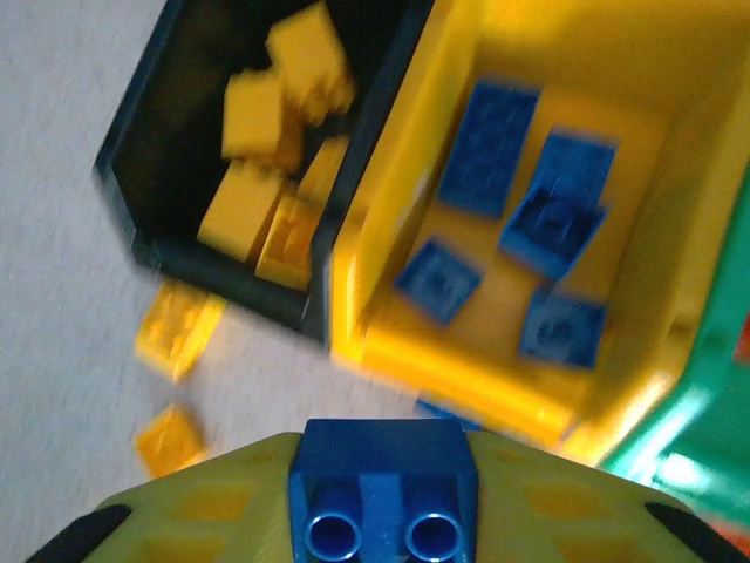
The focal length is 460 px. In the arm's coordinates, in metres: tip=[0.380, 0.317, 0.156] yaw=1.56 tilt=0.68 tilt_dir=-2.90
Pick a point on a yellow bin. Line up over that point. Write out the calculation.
Yellow bin: at (649, 75)
Where the gripper would land: (383, 456)
Offset right in the image ≈ 0.100 m
Offset up in the image ≈ 0.144 m
Image right, in the arm's axes = (cos(yaw), sin(yaw)) = (cos(1.56), sin(1.56)) = (0.011, 1.000)
Image up, in the arm's axes = (-sin(yaw), cos(yaw)) = (-1.000, 0.011)
Move = offset right * image right + offset up * image up = 0.100 * (0.011, 1.000) + 0.144 * (-1.000, 0.011) = (-0.143, 0.102) m
Target = tip + move = (0.380, 0.317) + (-0.143, 0.102) = (0.237, 0.419) m
Length of the move = sqrt((-0.143)^2 + 0.102^2) = 0.176 m
Lined up to begin with (within 0.02 m)? 0.176 >= 0.02, so no
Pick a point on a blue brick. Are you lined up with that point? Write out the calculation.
Blue brick: at (483, 163)
Where the gripper would land: (383, 456)
Offset right in the image ≈ 0.028 m
Offset up in the image ≈ 0.114 m
Image right, in the arm's axes = (cos(yaw), sin(yaw)) = (cos(1.56), sin(1.56)) = (0.011, 1.000)
Image up, in the arm's axes = (-sin(yaw), cos(yaw)) = (-1.000, 0.011)
Move = offset right * image right + offset up * image up = 0.028 * (0.011, 1.000) + 0.114 * (-1.000, 0.011) = (-0.114, 0.029) m
Target = tip + move = (0.380, 0.317) + (-0.114, 0.029) = (0.266, 0.346) m
Length of the move = sqrt((-0.114)^2 + 0.029^2) = 0.118 m
Lined up (within 0.02 m)? 0.118 >= 0.02, so no
